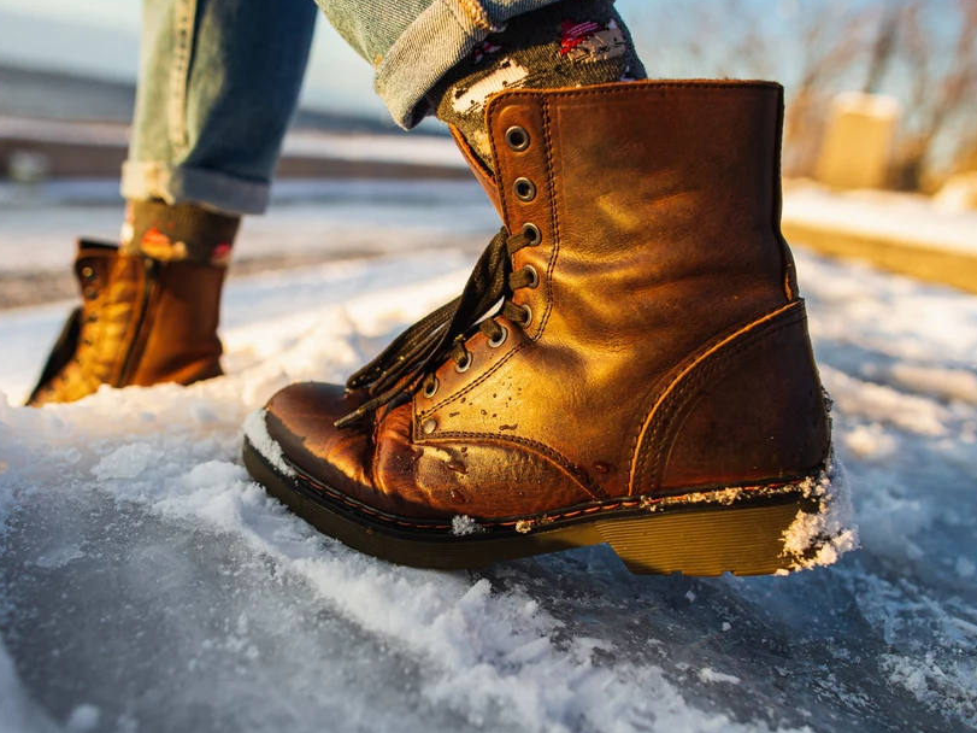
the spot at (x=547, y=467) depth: 0.511 metres
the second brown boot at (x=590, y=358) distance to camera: 0.504 metres
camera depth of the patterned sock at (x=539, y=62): 0.485 metres
